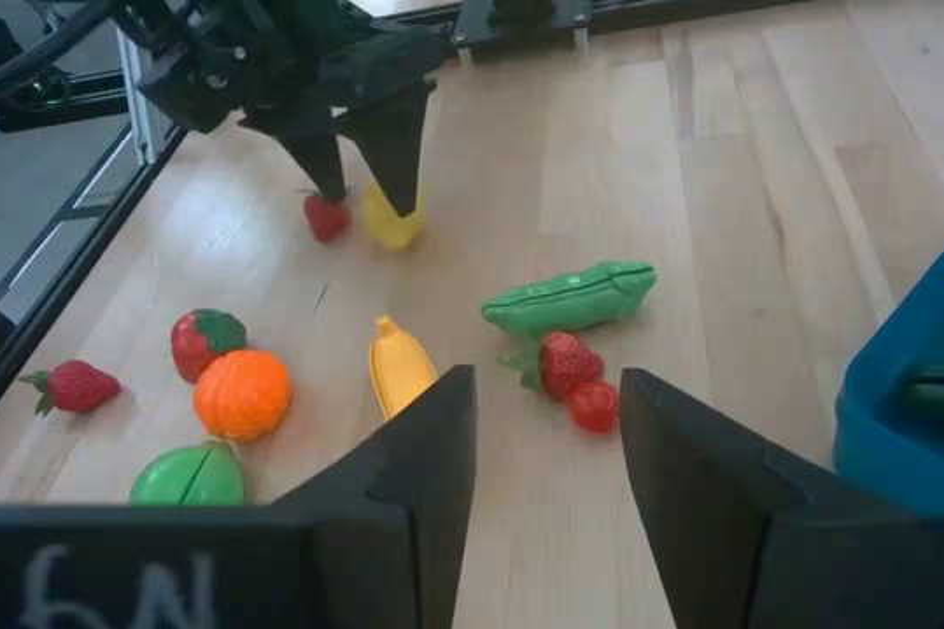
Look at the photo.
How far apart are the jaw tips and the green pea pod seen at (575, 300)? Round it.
20cm.
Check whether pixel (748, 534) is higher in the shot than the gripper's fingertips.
No.
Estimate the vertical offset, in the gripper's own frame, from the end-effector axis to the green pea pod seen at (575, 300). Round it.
Down: 4cm.
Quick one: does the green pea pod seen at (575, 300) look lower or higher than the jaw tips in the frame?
Higher.
